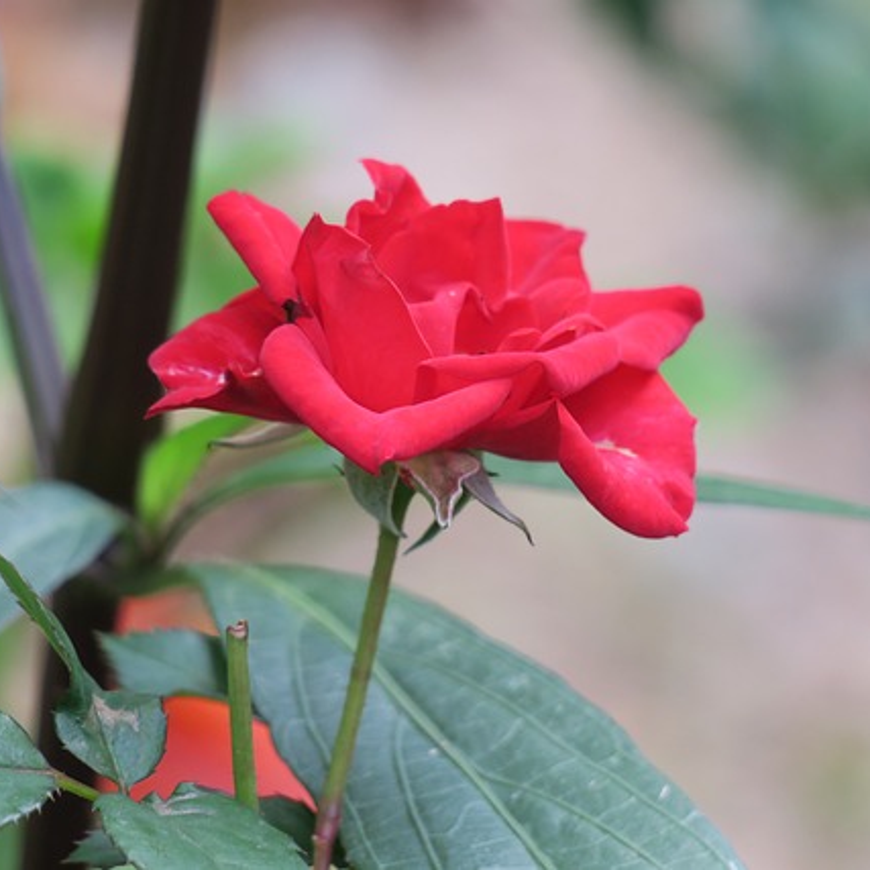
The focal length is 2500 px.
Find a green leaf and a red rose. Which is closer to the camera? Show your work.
Green leaf: pixel (720, 492), depth ~ 44.8 cm
Red rose: pixel (447, 345), depth ~ 34.9 cm
Depths: 34.9 < 44.8
Answer: red rose
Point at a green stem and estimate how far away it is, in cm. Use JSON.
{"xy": [241, 718], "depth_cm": 34.8}
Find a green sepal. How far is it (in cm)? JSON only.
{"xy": [379, 494], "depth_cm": 34.8}
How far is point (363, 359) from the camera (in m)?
0.341
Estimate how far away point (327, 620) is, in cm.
43.8
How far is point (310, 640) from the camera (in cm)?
43.1
